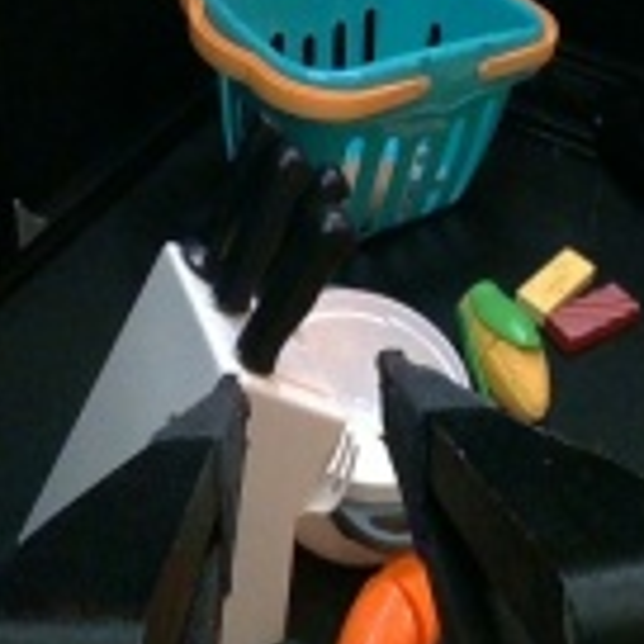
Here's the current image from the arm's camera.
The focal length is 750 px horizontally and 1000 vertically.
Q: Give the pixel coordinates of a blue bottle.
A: There isn't a blue bottle in this view.
